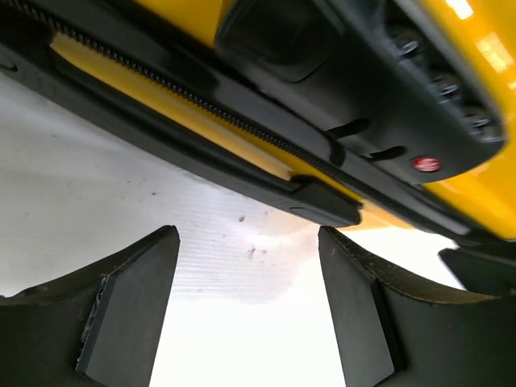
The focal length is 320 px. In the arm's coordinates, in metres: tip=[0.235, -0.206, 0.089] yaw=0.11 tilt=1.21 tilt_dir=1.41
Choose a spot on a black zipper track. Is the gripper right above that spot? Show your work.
Black zipper track: at (42, 16)
Where the gripper would land: (179, 245)
Offset right in the image ≈ -0.088 m
Offset up in the image ≈ 0.048 m
Image right, in the arm's axes = (cos(yaw), sin(yaw)) = (cos(0.11), sin(0.11)) = (0.994, 0.110)
Image up, in the arm's axes = (-sin(yaw), cos(yaw)) = (-0.110, 0.994)
Move = offset right * image right + offset up * image up = -0.088 * (0.994, 0.110) + 0.048 * (-0.110, 0.994) = (-0.093, 0.038) m
New position = tip + move = (0.235, -0.206) + (-0.093, 0.038) = (0.142, -0.168) m
Distance to move = sqrt((-0.093)^2 + 0.038^2) = 0.100 m
Lined up (within 0.02 m)? 0.100 >= 0.02, so no
